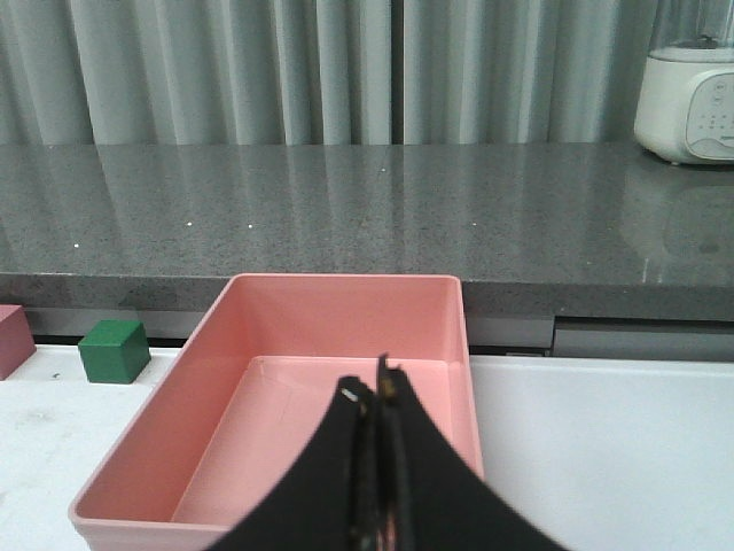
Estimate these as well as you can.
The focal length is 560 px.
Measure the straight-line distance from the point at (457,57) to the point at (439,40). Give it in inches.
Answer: Estimated: 2.0 inches.
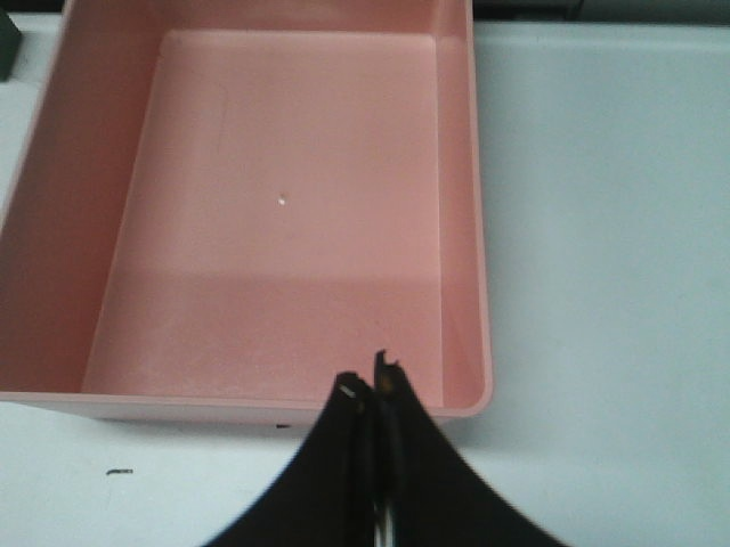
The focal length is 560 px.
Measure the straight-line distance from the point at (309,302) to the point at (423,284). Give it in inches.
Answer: Estimated: 3.0 inches.
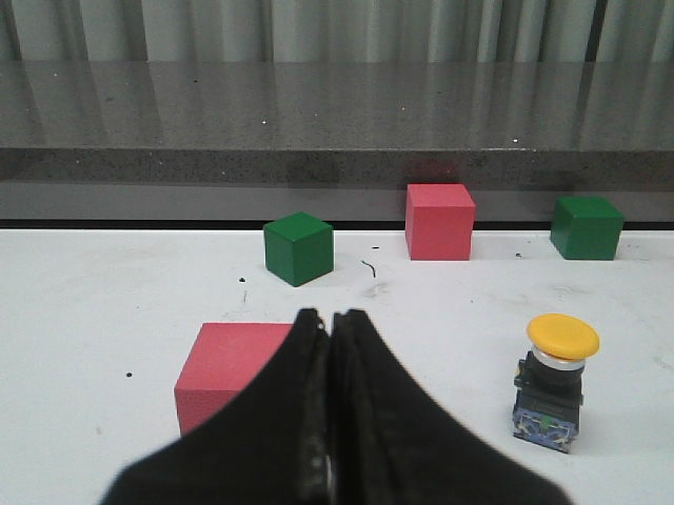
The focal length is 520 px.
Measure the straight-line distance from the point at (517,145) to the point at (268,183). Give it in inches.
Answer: Estimated: 10.7 inches.
